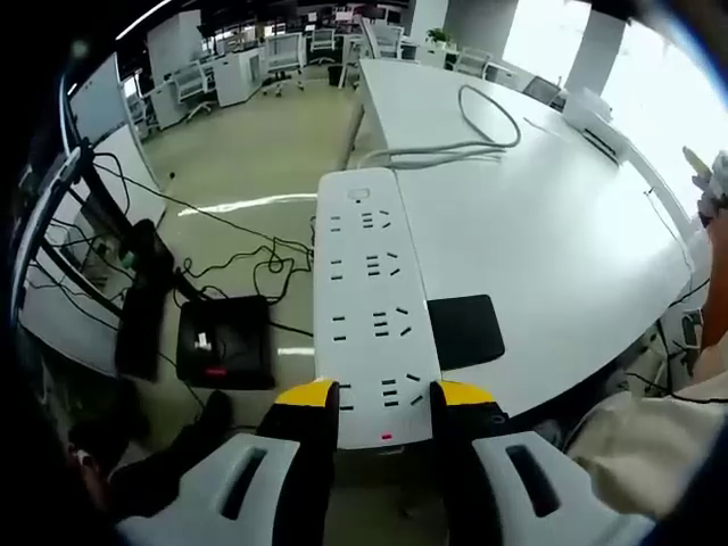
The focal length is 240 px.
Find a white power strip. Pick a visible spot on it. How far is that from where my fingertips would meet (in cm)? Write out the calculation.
Where the fingertips would meet: pixel (376, 364), depth ≈ 12.4 cm
White power strip: pixel (375, 344), depth ≈ 13.6 cm
Ahead = object depth - fingertip depth = 13.6 - 12.4 = 1.2 cm
Right of the fingertips ≈ 0.0 cm
Down from the fingertips ≈ -0.8 cm
Total distance = √(ahead² + right² + down²) = √(1.2² + 0.0² + (-0.8)²) = 1.4 cm
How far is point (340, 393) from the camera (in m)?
0.12
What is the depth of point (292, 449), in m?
0.06
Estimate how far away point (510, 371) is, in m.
0.14
